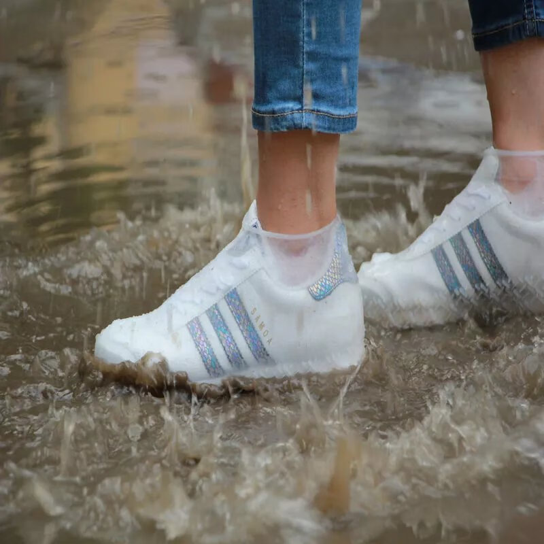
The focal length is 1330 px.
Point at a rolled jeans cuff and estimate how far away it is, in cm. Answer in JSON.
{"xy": [304, 122], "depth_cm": 129.2}
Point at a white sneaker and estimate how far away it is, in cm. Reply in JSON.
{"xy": [249, 317], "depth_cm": 137.7}
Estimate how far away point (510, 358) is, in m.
1.40
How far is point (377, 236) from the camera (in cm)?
184.5
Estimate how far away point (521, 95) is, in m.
1.47
